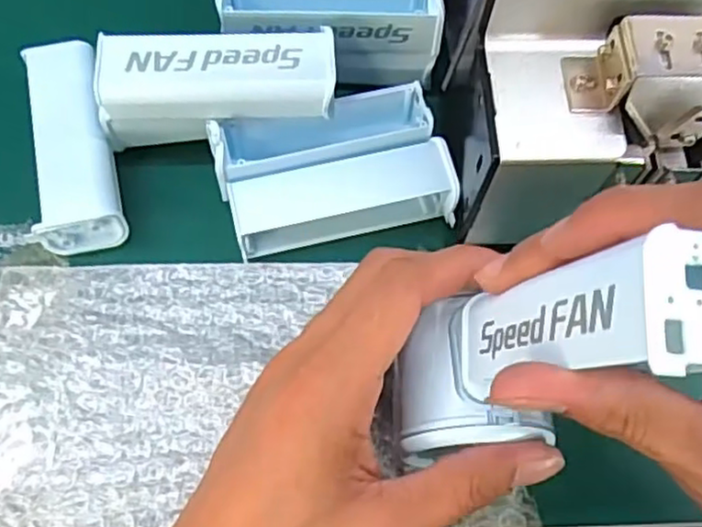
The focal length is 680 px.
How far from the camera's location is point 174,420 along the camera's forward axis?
11.15 inches

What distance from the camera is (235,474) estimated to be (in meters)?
0.227

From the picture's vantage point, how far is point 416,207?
325 millimetres

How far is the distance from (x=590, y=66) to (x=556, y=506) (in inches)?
6.85

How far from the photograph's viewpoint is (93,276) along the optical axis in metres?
0.307

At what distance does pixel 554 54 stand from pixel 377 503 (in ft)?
0.589

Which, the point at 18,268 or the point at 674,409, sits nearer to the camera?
the point at 674,409

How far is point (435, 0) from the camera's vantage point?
0.304 m

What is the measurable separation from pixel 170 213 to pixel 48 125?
66 mm

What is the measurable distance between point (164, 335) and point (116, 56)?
121mm

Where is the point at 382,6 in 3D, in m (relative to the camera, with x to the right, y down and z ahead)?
(0.015, -0.123, 0.329)

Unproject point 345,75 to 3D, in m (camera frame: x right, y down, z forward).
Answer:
(-0.003, -0.093, 0.340)

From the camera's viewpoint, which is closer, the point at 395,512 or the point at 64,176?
the point at 395,512

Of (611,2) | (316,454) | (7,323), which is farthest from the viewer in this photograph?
(7,323)

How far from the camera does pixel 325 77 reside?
0.290 m

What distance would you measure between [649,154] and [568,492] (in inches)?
5.38

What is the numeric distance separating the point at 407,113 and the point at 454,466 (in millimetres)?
179

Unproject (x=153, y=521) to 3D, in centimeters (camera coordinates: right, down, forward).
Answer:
(-7.7, 10.1, 26.8)

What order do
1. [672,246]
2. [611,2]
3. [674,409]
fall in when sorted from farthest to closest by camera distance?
[611,2], [674,409], [672,246]

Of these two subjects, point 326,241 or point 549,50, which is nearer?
point 549,50

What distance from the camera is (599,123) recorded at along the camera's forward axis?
0.840ft

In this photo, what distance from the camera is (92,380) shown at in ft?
0.941

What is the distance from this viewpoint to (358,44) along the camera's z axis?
322 millimetres
